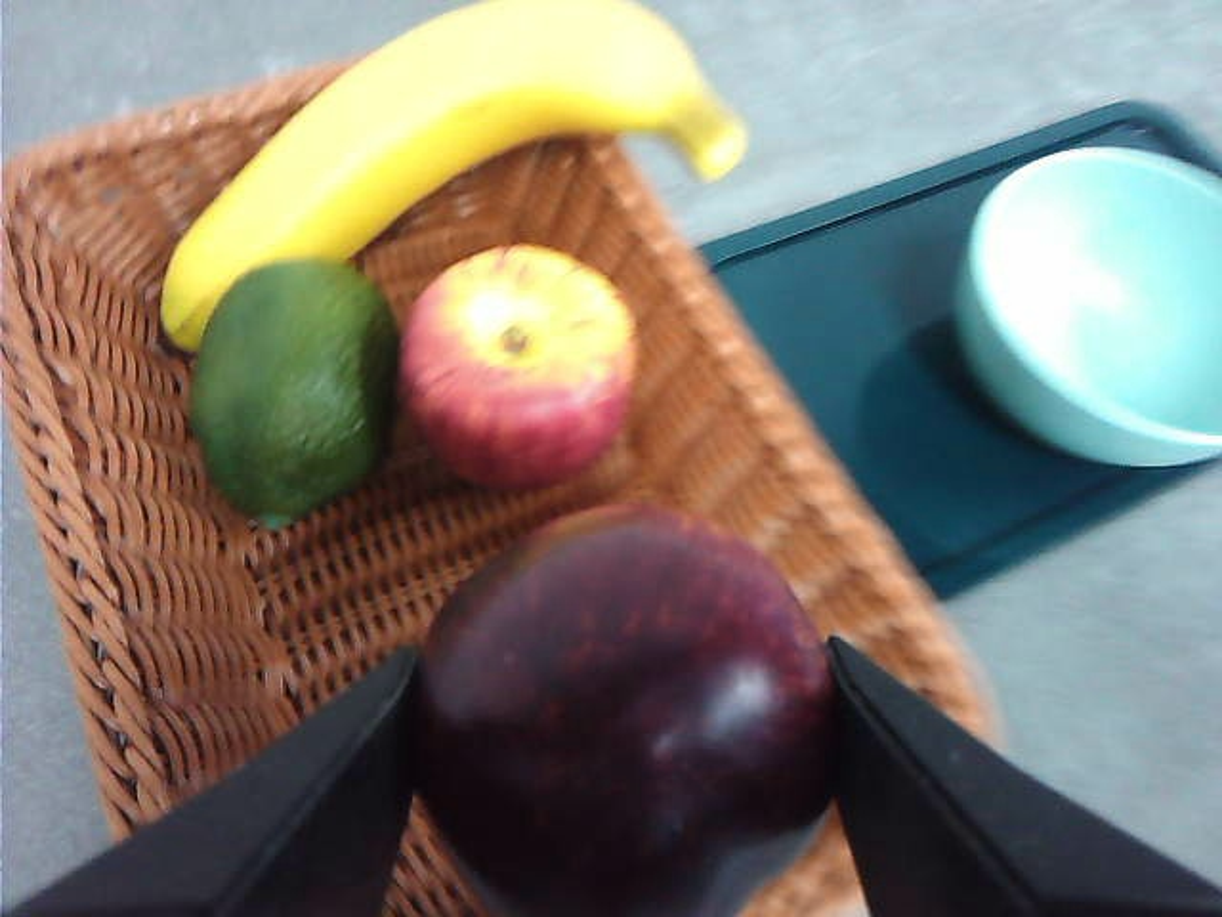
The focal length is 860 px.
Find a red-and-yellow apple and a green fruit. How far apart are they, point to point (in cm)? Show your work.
Red-and-yellow apple: at (520, 365), depth ≈ 23.9 cm
Green fruit: at (293, 388), depth ≈ 24.2 cm
Gap across the image ≈ 6.4 cm
Depth gap = 24.2 - 23.9 = 0.3 cm
Total distance = √(gap across the image² + depth gap²) = √(6.4² + 0.3²) = 6.4 cm
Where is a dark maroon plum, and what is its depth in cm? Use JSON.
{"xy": [625, 705], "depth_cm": 9.8}
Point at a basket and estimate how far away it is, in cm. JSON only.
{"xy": [96, 575], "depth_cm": 21.6}
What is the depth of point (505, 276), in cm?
24.8
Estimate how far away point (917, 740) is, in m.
0.093
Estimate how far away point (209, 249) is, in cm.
27.9
